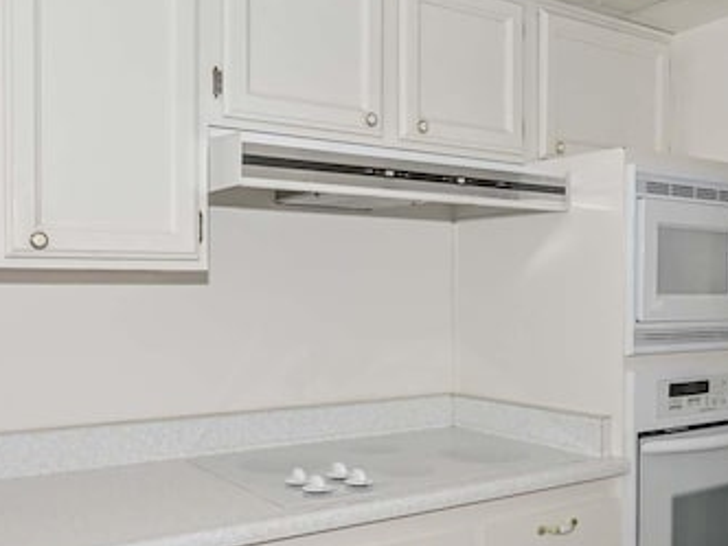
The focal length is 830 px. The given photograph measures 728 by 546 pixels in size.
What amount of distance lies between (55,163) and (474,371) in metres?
1.41

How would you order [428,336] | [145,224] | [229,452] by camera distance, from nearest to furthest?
[145,224] < [229,452] < [428,336]

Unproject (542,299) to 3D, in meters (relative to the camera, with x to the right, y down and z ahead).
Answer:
(0.51, 0.08, 2.33)

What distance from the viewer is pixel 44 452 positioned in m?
1.95

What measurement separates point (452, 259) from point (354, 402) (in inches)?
22.8

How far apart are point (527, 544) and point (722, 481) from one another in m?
0.70

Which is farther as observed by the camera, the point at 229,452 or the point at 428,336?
the point at 428,336

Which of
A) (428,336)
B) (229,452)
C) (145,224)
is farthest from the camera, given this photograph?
(428,336)

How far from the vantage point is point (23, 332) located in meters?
1.96

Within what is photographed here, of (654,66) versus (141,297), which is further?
(654,66)

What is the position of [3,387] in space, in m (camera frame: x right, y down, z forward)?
(-0.84, 0.27, 1.93)

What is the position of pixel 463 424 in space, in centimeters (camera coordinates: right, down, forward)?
(32, 48, 260)

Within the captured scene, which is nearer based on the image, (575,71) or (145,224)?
(145,224)

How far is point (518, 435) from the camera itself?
93.8 inches

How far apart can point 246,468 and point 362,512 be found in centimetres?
45

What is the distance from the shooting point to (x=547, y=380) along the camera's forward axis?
231cm

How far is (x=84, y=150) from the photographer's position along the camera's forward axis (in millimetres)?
1731

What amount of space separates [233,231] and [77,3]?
731 millimetres

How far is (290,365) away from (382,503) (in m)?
0.71

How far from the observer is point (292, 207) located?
2.33 m

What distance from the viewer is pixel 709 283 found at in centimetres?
227

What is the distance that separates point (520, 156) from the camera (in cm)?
235

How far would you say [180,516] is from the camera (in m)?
1.59
